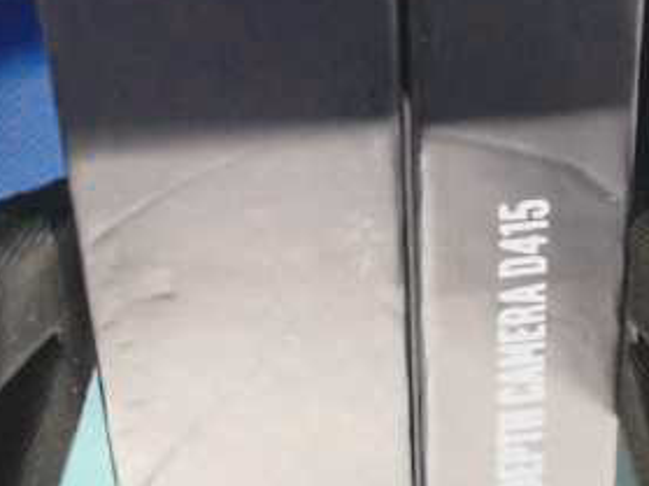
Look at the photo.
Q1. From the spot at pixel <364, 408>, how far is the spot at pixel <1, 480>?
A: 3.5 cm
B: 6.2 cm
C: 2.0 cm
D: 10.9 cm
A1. A

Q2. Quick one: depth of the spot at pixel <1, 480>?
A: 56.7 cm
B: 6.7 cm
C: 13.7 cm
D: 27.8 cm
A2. C

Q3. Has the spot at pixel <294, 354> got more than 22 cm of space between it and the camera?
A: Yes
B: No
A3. B

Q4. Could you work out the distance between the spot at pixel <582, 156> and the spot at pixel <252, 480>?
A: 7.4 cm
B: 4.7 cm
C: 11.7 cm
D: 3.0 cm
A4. B

